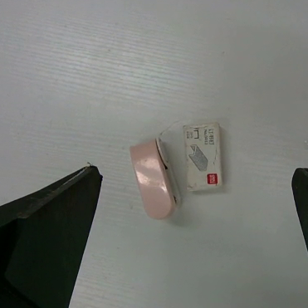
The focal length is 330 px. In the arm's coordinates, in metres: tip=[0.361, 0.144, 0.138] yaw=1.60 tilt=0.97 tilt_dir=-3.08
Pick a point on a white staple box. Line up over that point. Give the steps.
White staple box: at (203, 157)
Where the gripper would land: (203, 170)
Offset right in the image: about 0.000 m
Offset up in the image: about 0.011 m
Image right, in the arm's axes = (cos(yaw), sin(yaw)) = (cos(1.60), sin(1.60)) = (-0.029, 1.000)
Image up, in the arm's axes = (-sin(yaw), cos(yaw)) = (-1.000, -0.029)
Move = offset right * image right + offset up * image up = 0.000 * (-0.029, 1.000) + 0.011 * (-1.000, -0.029) = (-0.011, 0.000) m
Goal = tip + move = (0.361, 0.144) + (-0.011, 0.000) = (0.350, 0.144) m
Distance to move = sqrt((-0.011)^2 + 0.000^2) = 0.011 m
Already lined up (within 0.02 m)? 0.011 < 0.02, so yes
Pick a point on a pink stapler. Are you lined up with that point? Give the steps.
Pink stapler: at (154, 178)
Where the gripper would land: (203, 170)
Offset right in the image: about -0.037 m
Offset up in the image: about -0.006 m
Image right, in the arm's axes = (cos(yaw), sin(yaw)) = (cos(1.60), sin(1.60)) = (-0.029, 1.000)
Image up, in the arm's axes = (-sin(yaw), cos(yaw)) = (-1.000, -0.029)
Move = offset right * image right + offset up * image up = -0.037 * (-0.029, 1.000) + (-0.006) * (-1.000, -0.029) = (0.007, -0.037) m
Goal = tip + move = (0.361, 0.144) + (0.007, -0.037) = (0.368, 0.107) m
Distance to move = sqrt(0.007^2 + (-0.037)^2) = 0.038 m
Lined up (within 0.02 m)? 0.038 >= 0.02, so no
